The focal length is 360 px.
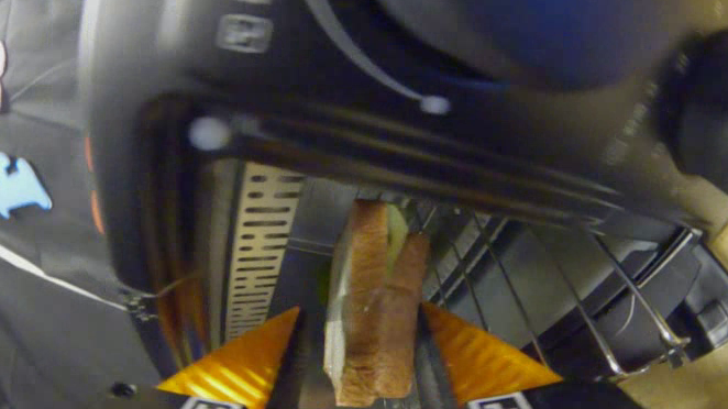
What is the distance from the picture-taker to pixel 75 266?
2.766 ft

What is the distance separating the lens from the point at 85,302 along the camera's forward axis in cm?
85.6

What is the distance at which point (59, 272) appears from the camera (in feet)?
2.845

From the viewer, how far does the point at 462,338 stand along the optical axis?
0.339 feet

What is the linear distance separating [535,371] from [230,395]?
0.274 feet

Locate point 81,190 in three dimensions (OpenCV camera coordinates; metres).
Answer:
(-0.698, -0.022, 0.694)

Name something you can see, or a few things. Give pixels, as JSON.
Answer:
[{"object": "sandwich", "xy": [376, 307]}, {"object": "wire rack", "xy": [583, 296]}]

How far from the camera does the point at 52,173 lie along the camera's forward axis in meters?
0.676

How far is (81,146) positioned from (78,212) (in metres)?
0.233

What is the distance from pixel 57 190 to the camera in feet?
2.310

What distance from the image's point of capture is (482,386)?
8.1cm

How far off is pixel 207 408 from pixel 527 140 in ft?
0.311

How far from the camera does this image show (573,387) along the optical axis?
6.7 centimetres

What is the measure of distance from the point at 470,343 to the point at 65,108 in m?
0.902

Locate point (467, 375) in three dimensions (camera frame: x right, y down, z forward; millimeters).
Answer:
(28, 54, 86)
